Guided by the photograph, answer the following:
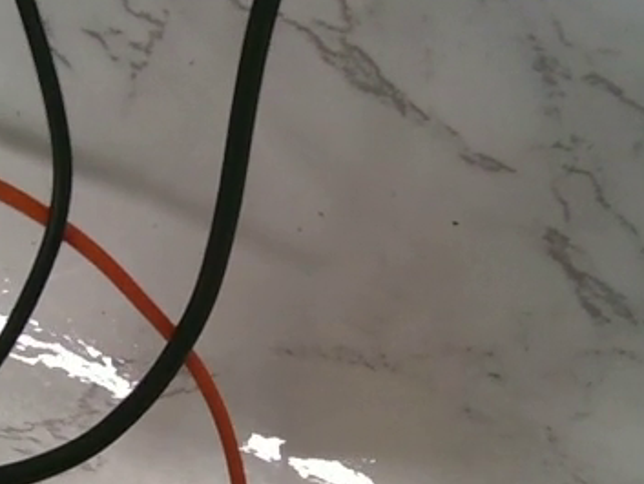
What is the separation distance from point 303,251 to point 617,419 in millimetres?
53

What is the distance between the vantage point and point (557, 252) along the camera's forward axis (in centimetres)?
10.5

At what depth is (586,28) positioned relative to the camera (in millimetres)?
98

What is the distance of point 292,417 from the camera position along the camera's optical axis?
0.359 ft

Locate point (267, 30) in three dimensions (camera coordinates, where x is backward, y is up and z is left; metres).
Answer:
(-0.097, 0.027, 0.007)

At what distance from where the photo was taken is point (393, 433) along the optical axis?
110 mm

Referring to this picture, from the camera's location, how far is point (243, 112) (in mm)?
99

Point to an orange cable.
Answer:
(219,428)

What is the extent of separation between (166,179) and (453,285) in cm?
4.3

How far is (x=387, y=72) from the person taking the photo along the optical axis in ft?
0.324

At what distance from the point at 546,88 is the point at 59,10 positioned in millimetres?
65

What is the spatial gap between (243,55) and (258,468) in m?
0.062

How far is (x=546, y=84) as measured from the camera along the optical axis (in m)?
0.100

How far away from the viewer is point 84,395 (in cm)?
10.8

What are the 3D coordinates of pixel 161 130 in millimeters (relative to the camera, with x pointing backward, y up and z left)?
(-99, 15, 22)
